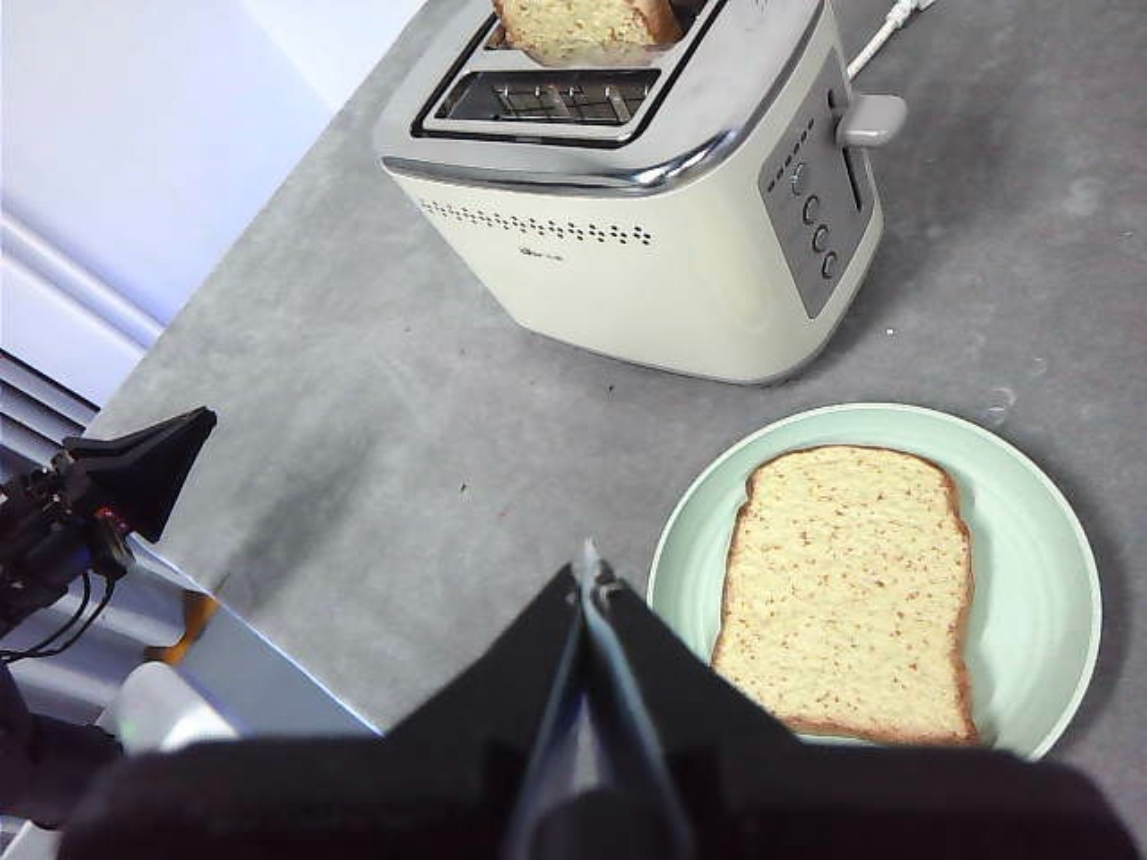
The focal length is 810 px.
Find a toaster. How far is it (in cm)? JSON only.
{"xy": [664, 206], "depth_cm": 36.2}
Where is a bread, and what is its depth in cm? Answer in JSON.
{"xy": [846, 601], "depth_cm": 37.9}
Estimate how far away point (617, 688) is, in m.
0.096
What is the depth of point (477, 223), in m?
0.459
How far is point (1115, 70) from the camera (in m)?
0.496
